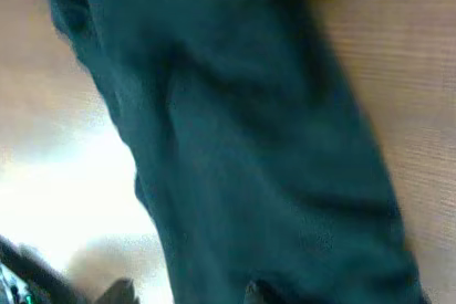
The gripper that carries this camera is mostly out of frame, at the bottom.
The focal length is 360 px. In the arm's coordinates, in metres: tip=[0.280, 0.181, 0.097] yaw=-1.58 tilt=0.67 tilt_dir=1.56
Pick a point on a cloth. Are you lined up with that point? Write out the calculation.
Cloth: pixel (265, 192)
Where the gripper would land if lowered vertically: (323, 172)
Error right in the picture ≈ -0.024 m
Error up in the picture ≈ -0.016 m
Picture right, in the arm's axes = (cos(yaw), sin(yaw)) = (cos(-1.58), sin(-1.58)) = (-0.009, -1.000)
Picture up, in the arm's axes = (-sin(yaw), cos(yaw)) = (1.000, -0.009)
Move = error right × picture right + error up × picture up = -0.024 × (-0.009, -1.000) + (-0.016) × (1.000, -0.009) = (-0.016, 0.024) m
Target = tip + move = (0.280, 0.181) + (-0.016, 0.024) = (0.264, 0.205) m
Length of the move = √((-0.016)² + 0.024²) = 0.029 m
Lined up (within 0.02 m)? 0.029 ≥ 0.02, so no
